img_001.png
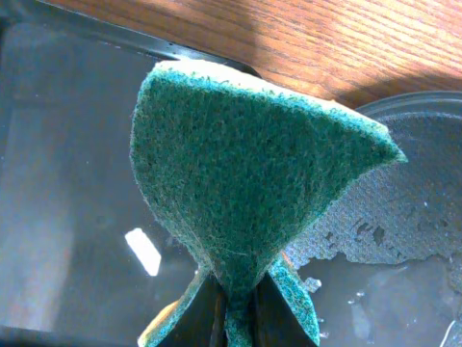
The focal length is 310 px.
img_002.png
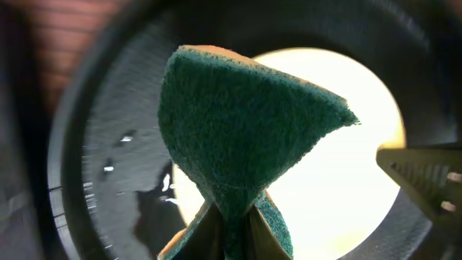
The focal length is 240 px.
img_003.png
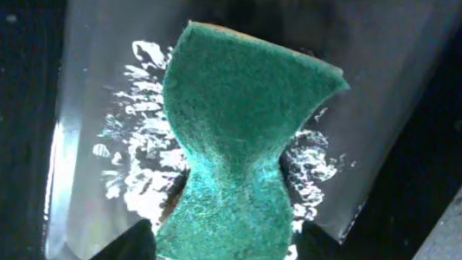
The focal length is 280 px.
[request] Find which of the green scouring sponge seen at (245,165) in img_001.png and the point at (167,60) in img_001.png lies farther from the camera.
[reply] point at (167,60) in img_001.png
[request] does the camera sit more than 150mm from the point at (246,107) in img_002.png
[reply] No.
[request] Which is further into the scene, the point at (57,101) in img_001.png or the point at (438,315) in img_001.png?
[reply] point at (438,315) in img_001.png
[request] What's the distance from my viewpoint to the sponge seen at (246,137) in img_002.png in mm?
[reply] 77
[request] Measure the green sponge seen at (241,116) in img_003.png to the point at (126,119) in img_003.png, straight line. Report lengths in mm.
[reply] 70
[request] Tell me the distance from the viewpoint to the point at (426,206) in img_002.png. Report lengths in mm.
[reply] 161
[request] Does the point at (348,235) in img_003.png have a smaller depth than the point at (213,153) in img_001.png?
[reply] No.
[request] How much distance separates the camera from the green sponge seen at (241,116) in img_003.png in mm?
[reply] 111
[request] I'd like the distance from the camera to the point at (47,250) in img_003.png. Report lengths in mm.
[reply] 173
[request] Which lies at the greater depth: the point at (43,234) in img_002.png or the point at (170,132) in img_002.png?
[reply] point at (43,234) in img_002.png
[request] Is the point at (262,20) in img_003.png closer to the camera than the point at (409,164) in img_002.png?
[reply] Yes.
